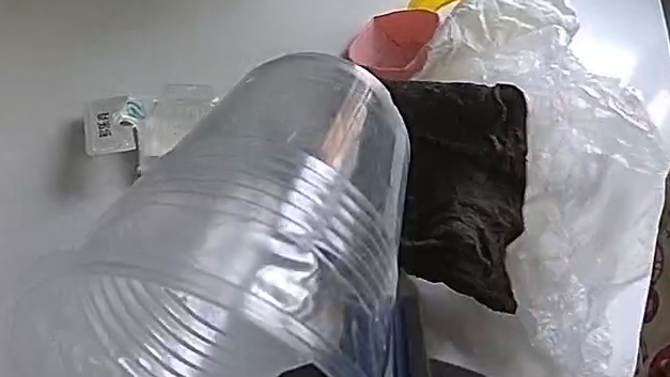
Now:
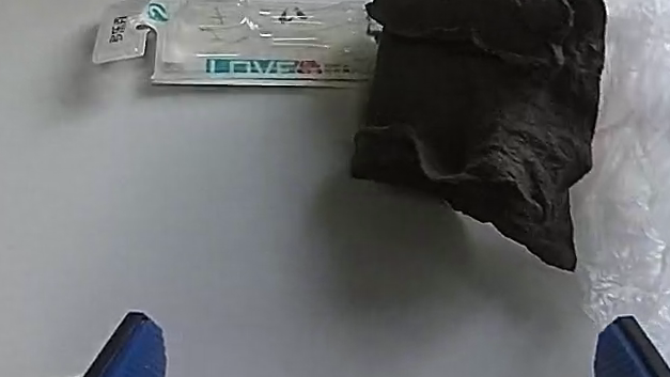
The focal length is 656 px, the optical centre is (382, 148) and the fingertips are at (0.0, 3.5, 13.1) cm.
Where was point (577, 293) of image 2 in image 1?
[521, 331]
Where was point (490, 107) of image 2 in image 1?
[445, 186]
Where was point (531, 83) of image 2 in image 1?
[473, 166]
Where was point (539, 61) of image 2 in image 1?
[481, 149]
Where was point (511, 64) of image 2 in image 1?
[458, 152]
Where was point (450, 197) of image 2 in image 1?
[406, 262]
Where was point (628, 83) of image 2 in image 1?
[542, 162]
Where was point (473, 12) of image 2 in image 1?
[424, 111]
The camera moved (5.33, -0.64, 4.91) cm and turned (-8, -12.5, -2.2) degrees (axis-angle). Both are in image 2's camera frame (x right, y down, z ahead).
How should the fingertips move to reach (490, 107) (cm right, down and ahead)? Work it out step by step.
Same point in image 1: (445, 186)
Lens distortion: small
With the camera's turn undone = (445, 186) rotated by (8, 12.5, 2.2) degrees = (596, 99)
Shift in x = 596 - 490 = 106 px
Pixels from centre = 596 - 382 = 214 px
Depth = (focal length * move right - pixels from centre * move ahead) / shift = (656 * 5.33 - 214 * 4.91) / 106 = (3496.48 - 1050.74) / 106 = 2445.74 / 106 = 23.1 cm
Right of the camera = (x - centre x) * depth / focal length = (490 - 382) * 23.1 / 656 = 3.8 cm
Down from the camera = (y - centre y) * depth / focal length = (107 - 148) * 23.1 / 656 = -1.4 cm
From the fingertips = (right, down, depth) - fingertips = (3.8, -1.4, 23.1) - (0.0, 3.5, 13.1) = (3.8, -4.9, 10.0) cm
Between the fingers? no
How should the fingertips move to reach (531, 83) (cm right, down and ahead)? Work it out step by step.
Same point in image 1: (473, 166)
Lens distortion: small
With the camera's turn undone = (473, 166) rotated by (8, 12.5, 2.2) degrees = (628, 79)
Shift in x = 628 - 531 = 97 px
Pixels from centre = 628 - 382 = 246 px
Depth = (focal length * move right - pixels from centre * move ahead) / shift = (656 * 5.33 - 246 * 4.91) / 97 = (3496.48 - 1207.86) / 97 = 2288.62 / 97 = 23.6 cm
Right of the camera ~ 5.5 cm
Down from the camera ~ -2.4 cm
From the fingertips = (right, down, depth) - fingertips = (5.5, -2.4, 23.6) - (0.0, 3.5, 13.1) = (5.5, -5.9, 10.5) cm
Between the fingers? no
